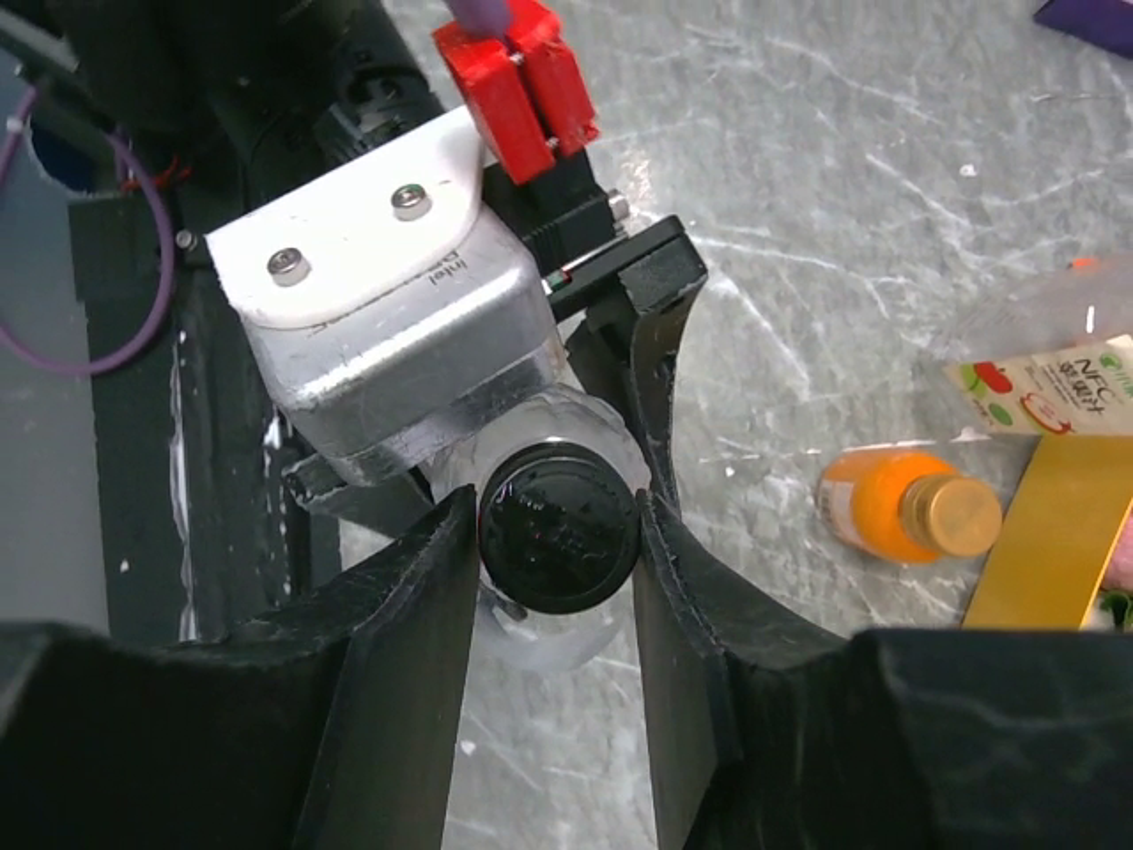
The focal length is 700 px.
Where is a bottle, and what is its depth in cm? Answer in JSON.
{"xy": [903, 505], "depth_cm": 35.5}
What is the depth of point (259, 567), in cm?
44.6
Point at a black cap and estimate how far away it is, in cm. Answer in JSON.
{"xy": [560, 532], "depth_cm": 13.2}
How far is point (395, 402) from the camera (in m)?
0.10
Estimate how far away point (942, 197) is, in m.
0.46
